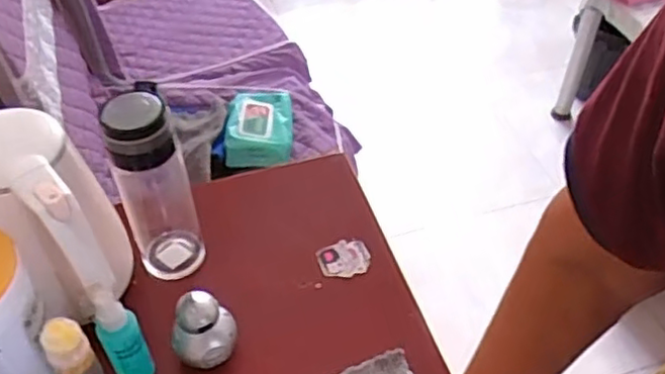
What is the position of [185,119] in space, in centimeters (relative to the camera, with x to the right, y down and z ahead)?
(-29.1, -13.3, 133.9)

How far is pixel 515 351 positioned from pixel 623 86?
244mm

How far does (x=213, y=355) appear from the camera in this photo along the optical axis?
649mm

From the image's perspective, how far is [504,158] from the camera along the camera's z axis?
2.056 m

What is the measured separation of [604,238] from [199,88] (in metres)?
1.172

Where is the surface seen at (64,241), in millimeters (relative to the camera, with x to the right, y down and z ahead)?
(-224, 45, 565)

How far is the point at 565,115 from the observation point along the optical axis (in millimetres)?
2057

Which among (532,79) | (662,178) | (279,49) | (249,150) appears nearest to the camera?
(662,178)

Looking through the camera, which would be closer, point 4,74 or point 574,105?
point 4,74

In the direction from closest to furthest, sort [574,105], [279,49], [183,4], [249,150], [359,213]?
[359,213]
[249,150]
[279,49]
[183,4]
[574,105]

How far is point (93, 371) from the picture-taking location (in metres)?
0.553

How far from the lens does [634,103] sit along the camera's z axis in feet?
1.105

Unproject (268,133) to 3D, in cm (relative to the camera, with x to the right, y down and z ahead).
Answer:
(-12.1, -10.0, 127.4)

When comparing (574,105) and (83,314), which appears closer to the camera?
(83,314)

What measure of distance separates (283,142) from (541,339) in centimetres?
84.8

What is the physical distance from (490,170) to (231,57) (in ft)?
2.907

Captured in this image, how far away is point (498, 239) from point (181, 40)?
98.4 cm

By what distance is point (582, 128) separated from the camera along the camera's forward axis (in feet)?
1.308

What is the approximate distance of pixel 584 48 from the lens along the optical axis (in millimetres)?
1856

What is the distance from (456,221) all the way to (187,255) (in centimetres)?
127.0

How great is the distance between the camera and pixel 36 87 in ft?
2.904

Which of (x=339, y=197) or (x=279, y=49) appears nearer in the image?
(x=339, y=197)

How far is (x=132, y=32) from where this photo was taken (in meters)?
1.644
